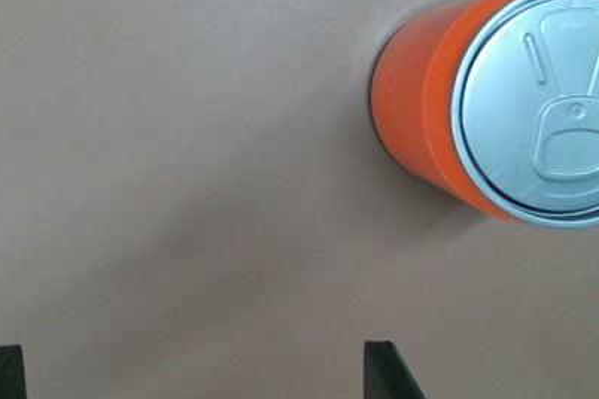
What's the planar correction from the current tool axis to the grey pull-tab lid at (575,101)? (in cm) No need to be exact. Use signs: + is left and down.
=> [-24, -6]
